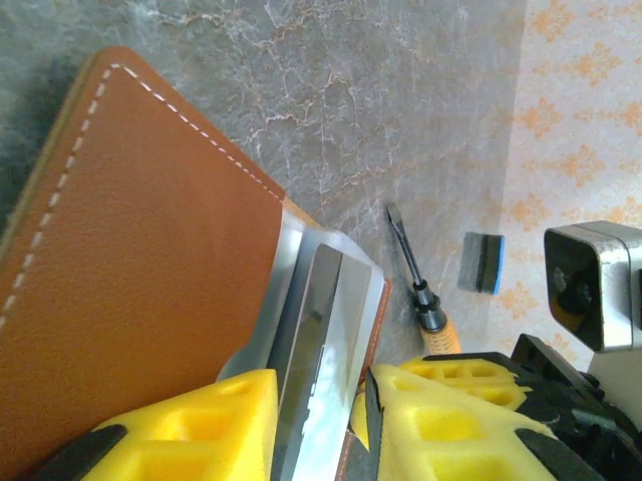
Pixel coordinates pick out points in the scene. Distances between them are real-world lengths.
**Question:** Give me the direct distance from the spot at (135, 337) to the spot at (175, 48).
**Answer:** Around 5.7cm

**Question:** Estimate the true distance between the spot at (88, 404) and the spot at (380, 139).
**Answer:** Around 14.6cm

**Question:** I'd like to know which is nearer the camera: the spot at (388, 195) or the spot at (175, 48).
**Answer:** The spot at (175, 48)

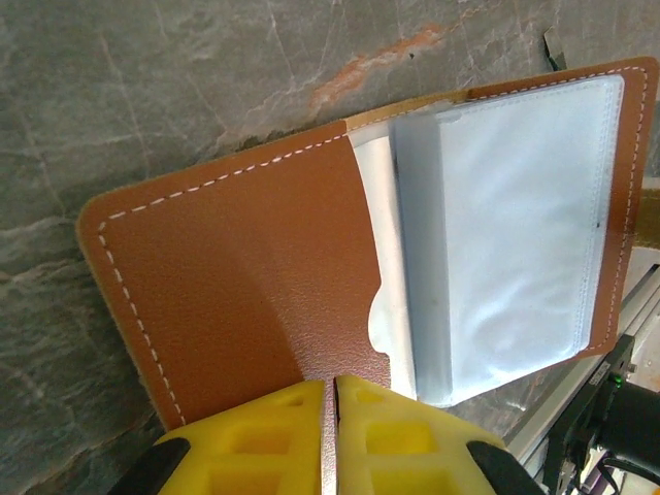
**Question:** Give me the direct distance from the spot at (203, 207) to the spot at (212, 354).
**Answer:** Around 2.7cm

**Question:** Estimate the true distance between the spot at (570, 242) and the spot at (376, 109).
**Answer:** Around 7.3cm

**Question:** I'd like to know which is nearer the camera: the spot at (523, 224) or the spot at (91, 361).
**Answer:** The spot at (91, 361)

